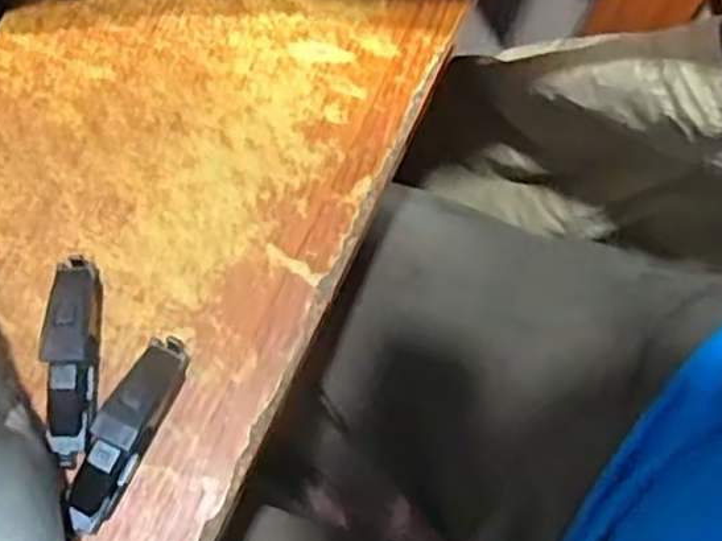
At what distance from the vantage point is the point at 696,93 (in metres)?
0.371

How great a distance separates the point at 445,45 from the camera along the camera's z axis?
0.392 m

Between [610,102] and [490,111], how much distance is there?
12.7cm

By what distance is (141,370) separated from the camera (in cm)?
32.3

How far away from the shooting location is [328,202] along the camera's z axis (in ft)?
1.204

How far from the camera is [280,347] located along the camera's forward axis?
34.7cm

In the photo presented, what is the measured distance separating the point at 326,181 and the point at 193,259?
0.067 m

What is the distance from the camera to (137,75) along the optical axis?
380 mm

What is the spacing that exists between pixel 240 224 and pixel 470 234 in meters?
0.175

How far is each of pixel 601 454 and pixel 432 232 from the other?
141mm

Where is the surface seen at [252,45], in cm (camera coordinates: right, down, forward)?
(-5.1, -10.4, 38.9)

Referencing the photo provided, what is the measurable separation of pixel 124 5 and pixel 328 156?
12.4 cm

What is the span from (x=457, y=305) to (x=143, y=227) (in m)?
0.181

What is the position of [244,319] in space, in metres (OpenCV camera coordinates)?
(-0.048, 0.020, 0.348)

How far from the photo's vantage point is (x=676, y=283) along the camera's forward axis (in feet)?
1.578

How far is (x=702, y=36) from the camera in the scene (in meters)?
0.377

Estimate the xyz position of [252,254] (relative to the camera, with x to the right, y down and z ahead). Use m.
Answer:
(-0.046, -0.007, 0.357)

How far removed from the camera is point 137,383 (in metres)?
0.320
